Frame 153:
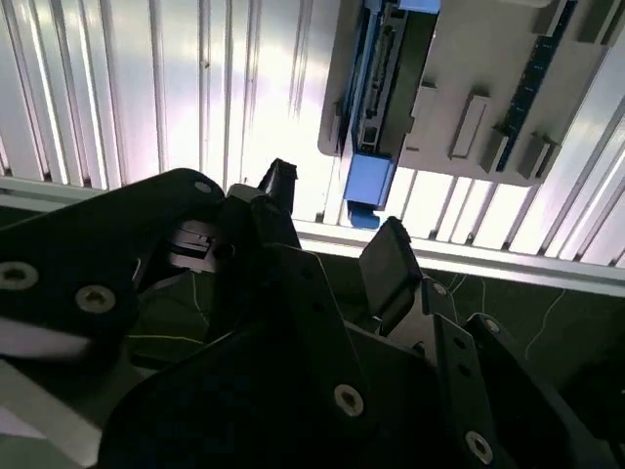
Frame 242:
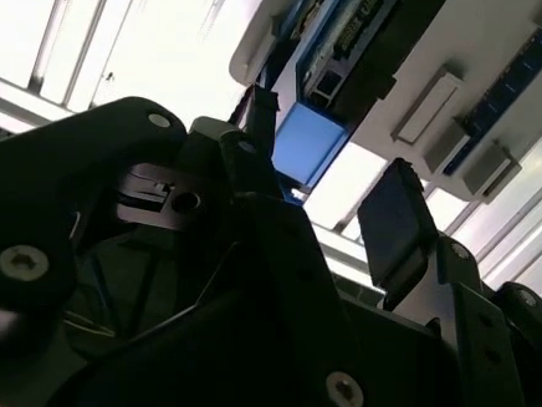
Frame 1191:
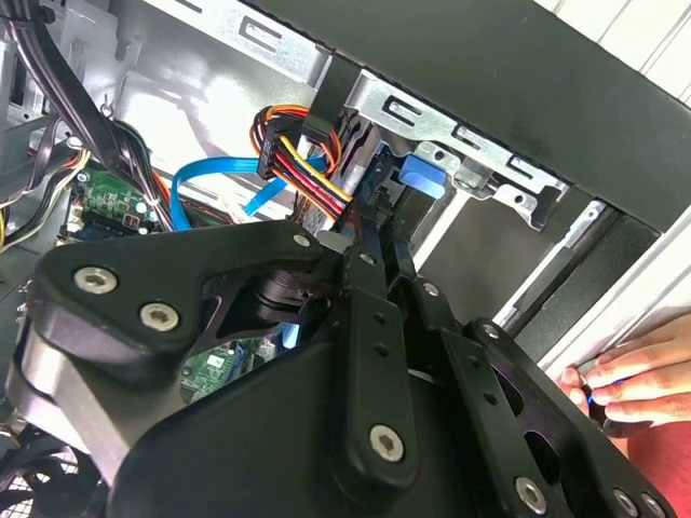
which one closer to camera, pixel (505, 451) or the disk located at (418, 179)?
pixel (505, 451)
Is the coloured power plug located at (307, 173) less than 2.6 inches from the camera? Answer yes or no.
no
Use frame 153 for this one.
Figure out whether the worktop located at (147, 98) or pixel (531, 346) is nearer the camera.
the worktop located at (147, 98)
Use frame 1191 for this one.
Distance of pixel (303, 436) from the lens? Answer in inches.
~2.7 inches
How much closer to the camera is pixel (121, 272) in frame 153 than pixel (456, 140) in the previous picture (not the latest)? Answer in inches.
9.5 inches
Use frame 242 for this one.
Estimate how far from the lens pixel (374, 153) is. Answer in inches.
~13.5 inches
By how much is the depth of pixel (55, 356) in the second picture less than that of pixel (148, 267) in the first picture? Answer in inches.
1.0 inches
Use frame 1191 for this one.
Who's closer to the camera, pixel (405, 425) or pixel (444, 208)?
pixel (405, 425)
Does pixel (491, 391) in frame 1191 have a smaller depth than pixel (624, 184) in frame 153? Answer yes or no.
yes
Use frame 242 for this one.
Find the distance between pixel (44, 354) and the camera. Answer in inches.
~2.7 inches
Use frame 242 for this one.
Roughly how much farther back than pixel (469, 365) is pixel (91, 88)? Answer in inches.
~9.7 inches
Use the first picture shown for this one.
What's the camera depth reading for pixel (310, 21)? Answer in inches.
~12.0 inches
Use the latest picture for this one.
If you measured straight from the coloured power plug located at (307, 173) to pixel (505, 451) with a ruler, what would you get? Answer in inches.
~4.5 inches
